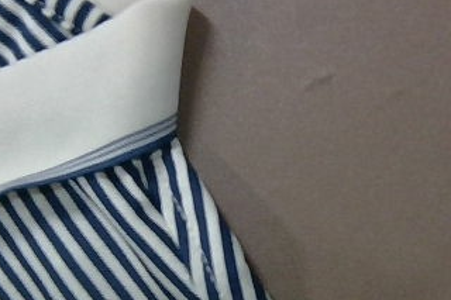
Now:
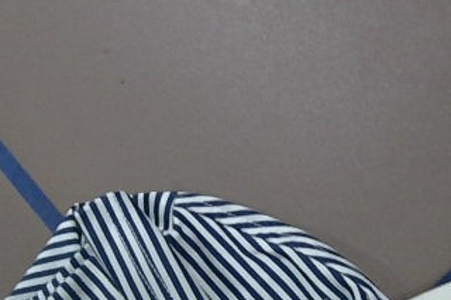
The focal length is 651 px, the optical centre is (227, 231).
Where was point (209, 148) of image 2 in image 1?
out of view
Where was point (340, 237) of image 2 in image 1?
out of view
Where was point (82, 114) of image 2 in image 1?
out of view
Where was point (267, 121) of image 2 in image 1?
out of view
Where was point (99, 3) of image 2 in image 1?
out of view
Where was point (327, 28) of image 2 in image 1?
out of view
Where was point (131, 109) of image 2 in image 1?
out of view
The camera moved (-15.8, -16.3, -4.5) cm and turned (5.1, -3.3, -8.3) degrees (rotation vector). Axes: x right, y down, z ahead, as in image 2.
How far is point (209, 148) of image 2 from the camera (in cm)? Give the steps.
Same point in image 1: out of view, so can't triangulate
Depth ≈ 31.7 cm
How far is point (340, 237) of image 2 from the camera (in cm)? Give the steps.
Same point in image 1: out of view, so can't triangulate
Depth ≈ 29.2 cm
